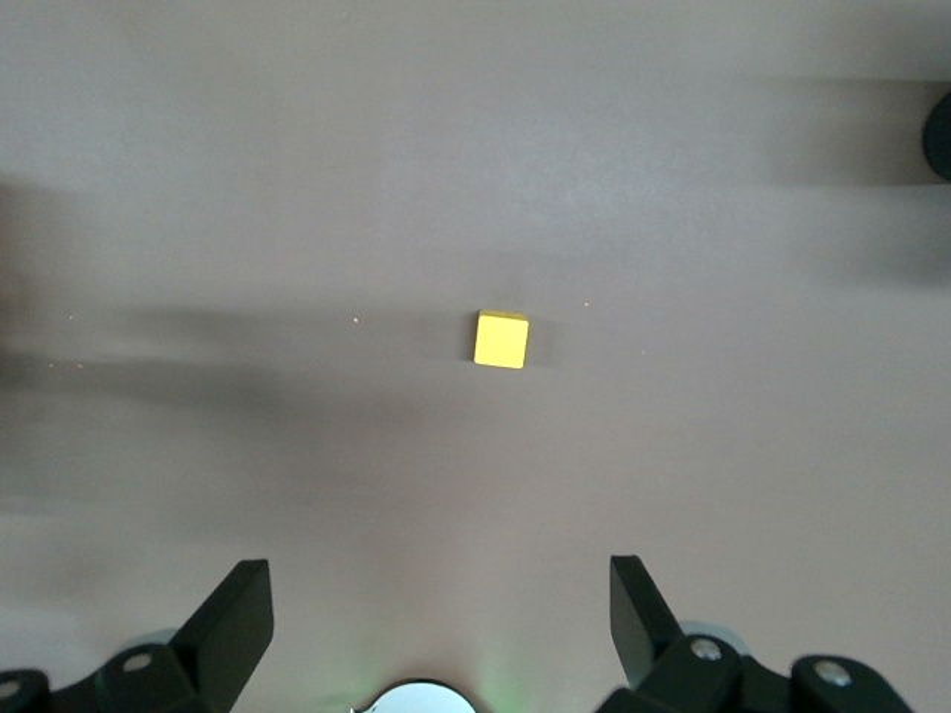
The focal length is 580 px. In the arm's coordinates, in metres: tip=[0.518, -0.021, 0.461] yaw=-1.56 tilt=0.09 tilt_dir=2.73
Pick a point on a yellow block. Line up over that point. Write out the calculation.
Yellow block: pixel (502, 333)
Going straight down, the gripper lands at: (479, 336)
Offset right in the image ≈ 0.023 m
Offset up in the image ≈ 0.003 m
Image right, in the arm's axes = (cos(yaw), sin(yaw)) = (cos(-1.56), sin(-1.56)) = (0.011, -1.000)
Image up, in the arm's axes = (-sin(yaw), cos(yaw)) = (1.000, 0.011)
Move = offset right × image right + offset up × image up = 0.023 × (0.011, -1.000) + 0.003 × (1.000, 0.011) = (0.003, -0.023) m
Goal = tip + move = (0.518, -0.021) + (0.003, -0.023) = (0.521, -0.044) m
Distance to move = √(0.003² + (-0.023)²) = 0.023 m
Lined up to begin with (within 0.02 m)? 0.023 ≥ 0.02, so no
